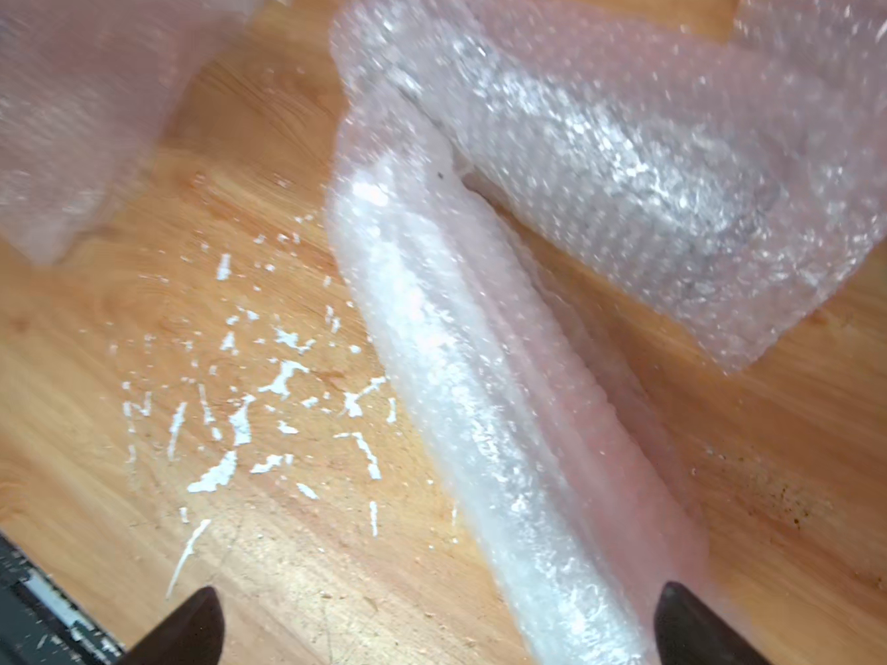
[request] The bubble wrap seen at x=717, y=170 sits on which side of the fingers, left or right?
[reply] right
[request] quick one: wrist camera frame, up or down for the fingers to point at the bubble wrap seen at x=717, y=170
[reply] up
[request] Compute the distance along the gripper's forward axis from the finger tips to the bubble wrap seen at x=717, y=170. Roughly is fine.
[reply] about 13 cm
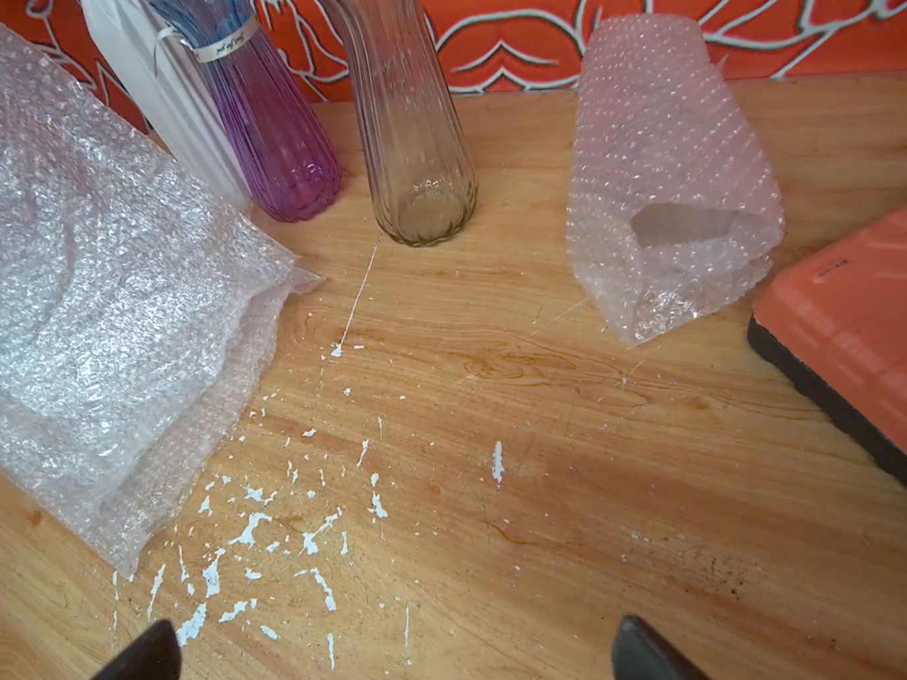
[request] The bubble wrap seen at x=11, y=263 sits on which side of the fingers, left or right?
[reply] left
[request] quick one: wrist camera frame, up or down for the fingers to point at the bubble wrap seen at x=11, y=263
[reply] up
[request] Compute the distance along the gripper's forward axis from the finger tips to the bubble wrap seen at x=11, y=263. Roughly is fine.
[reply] about 27 cm
